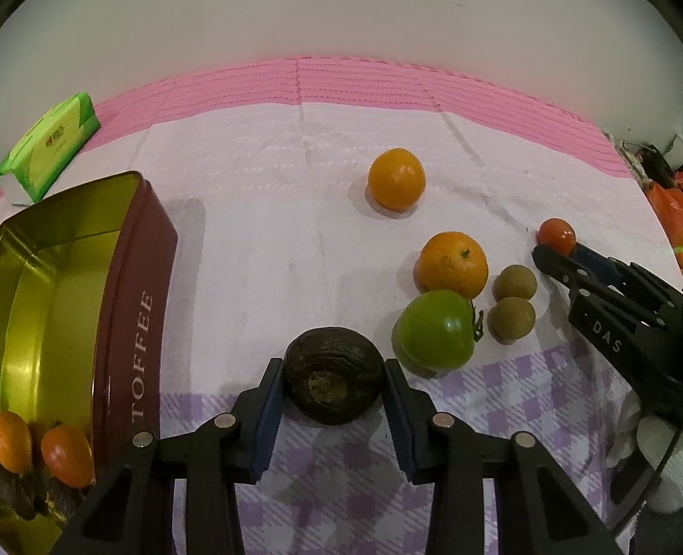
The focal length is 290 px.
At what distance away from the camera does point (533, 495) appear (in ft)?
0.135

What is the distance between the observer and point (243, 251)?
154 millimetres

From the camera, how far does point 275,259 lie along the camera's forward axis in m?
0.153

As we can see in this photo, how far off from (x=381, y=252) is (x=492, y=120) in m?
0.261

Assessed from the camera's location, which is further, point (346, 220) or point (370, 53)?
point (370, 53)

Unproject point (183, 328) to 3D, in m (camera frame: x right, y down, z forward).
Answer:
(-0.082, 0.026, 0.130)

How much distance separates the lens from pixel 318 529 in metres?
0.090

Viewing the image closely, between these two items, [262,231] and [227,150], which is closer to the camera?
[262,231]

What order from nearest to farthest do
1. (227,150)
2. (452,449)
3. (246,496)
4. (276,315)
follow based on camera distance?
(452,449)
(246,496)
(276,315)
(227,150)

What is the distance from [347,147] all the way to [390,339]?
0.490 ft

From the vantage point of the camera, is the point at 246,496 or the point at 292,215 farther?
the point at 292,215

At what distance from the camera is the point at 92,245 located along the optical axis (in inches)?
5.66

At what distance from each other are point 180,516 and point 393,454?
0.109 m

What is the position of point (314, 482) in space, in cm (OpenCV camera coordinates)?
(-1.2, 9.0, 10.2)

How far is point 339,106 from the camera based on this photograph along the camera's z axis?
0.238 m

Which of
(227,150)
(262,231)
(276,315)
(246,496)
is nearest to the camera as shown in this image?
(246,496)

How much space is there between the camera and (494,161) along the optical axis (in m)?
0.221

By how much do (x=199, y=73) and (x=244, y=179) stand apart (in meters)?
0.262

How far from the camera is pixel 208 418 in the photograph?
0.361 feet

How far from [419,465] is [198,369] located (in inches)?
4.26

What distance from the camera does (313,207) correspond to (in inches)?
6.84

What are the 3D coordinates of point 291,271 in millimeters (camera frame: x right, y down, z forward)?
(-26, -3, 151)

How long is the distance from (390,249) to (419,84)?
0.866ft
